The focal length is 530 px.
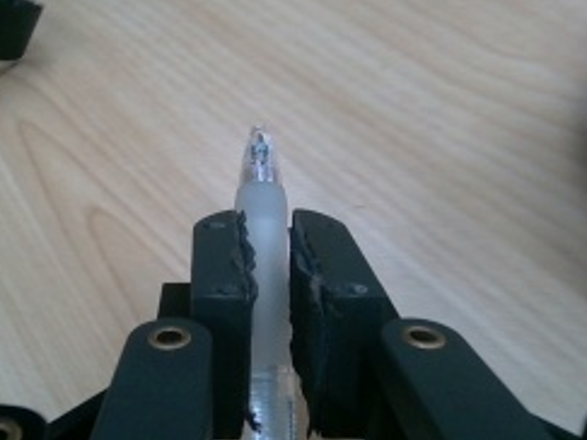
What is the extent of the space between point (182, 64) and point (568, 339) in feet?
0.456

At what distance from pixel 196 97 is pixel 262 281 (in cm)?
9.7

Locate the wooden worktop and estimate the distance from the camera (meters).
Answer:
(15, 240), 0.145 meters

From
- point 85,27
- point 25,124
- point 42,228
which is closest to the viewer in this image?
point 42,228

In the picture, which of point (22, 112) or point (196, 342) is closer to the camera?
point (196, 342)

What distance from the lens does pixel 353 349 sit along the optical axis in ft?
0.256

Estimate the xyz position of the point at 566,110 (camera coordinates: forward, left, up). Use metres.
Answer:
(0.159, -0.076, 0.031)

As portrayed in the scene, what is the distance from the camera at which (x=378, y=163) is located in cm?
15.3

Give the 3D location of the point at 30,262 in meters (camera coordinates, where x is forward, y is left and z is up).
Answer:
(0.141, 0.075, -0.012)

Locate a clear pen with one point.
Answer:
[266,240]

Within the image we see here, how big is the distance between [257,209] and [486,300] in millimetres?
64

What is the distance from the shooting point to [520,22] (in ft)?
0.589

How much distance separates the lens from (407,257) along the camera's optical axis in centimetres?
13.7

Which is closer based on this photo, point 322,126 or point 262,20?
point 322,126

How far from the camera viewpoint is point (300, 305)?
8.7 centimetres

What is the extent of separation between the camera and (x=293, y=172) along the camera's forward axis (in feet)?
0.500

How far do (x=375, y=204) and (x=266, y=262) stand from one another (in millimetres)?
59

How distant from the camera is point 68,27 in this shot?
195 mm

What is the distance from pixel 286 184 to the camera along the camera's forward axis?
0.151 metres
